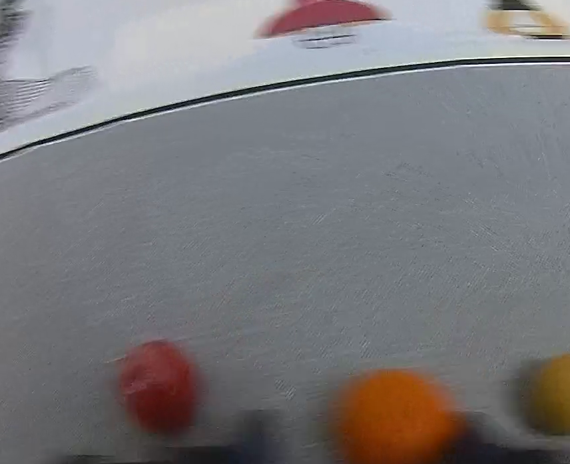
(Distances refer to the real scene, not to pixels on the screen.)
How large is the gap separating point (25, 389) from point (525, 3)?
383mm

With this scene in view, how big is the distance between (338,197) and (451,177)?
53 mm

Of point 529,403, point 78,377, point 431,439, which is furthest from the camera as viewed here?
point 78,377

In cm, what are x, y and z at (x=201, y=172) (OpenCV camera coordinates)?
(-4.1, -2.9, 23.9)

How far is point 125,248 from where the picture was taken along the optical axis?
22.0 centimetres

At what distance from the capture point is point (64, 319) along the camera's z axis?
0.664ft

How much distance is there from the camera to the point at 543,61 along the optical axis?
0.268m

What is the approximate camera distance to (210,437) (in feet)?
0.546

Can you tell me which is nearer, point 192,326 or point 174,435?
point 174,435

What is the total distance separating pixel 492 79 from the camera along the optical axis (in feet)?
0.849

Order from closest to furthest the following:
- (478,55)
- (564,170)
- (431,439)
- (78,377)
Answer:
(431,439) < (78,377) < (564,170) < (478,55)

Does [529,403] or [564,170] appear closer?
[529,403]

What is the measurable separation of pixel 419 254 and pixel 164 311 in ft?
0.351

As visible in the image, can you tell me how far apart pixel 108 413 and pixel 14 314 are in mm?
75

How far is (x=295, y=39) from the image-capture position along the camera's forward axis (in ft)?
0.976

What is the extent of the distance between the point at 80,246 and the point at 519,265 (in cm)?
19.7

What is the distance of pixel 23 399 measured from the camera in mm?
183

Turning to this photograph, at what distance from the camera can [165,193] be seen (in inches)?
9.24

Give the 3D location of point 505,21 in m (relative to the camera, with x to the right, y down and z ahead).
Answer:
(0.141, -0.148, 0.292)

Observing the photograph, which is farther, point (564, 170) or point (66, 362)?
point (564, 170)

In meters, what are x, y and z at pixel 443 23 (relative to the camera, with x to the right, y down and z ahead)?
(0.097, -0.140, 0.295)

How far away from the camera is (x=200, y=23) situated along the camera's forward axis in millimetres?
316

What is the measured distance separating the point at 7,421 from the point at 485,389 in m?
0.195
